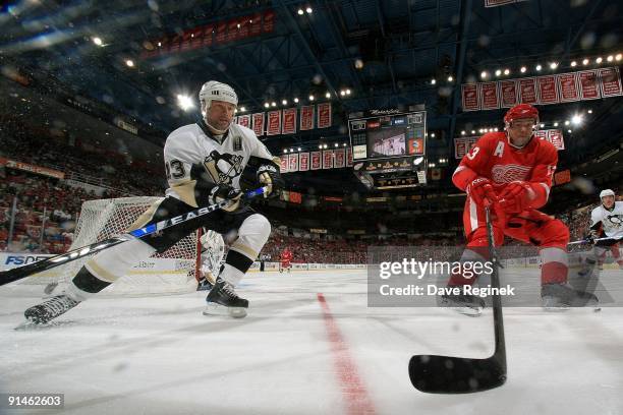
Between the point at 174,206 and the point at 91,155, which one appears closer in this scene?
the point at 174,206

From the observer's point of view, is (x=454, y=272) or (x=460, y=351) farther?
(x=454, y=272)

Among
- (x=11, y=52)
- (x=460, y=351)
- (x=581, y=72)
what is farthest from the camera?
(x=11, y=52)

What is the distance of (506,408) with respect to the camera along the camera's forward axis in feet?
2.27

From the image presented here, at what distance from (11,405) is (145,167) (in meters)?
21.8

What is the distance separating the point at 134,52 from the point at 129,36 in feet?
2.56

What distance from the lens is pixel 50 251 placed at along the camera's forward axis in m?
7.02

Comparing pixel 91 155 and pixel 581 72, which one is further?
pixel 91 155

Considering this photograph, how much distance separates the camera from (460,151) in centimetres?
1312

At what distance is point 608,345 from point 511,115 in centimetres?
166

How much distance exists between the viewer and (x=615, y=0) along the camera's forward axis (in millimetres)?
10297

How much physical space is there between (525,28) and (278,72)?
8687 millimetres

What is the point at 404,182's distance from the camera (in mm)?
11500

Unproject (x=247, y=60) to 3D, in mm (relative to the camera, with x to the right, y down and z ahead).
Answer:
(-2553, -5903, 13266)

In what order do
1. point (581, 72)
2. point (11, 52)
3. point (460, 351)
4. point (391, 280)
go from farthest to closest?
point (11, 52) → point (581, 72) → point (391, 280) → point (460, 351)

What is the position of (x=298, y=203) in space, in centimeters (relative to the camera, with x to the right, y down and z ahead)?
(-120, -33, 3106)

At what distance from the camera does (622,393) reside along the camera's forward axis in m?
0.76

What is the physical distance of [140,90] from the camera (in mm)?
14438

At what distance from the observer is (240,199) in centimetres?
228

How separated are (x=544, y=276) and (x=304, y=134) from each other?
17.5 m

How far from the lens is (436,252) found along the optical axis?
2158 centimetres

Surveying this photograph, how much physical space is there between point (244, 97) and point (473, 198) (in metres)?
15.1

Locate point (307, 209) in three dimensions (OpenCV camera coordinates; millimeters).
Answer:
(-351, 151, 32594)
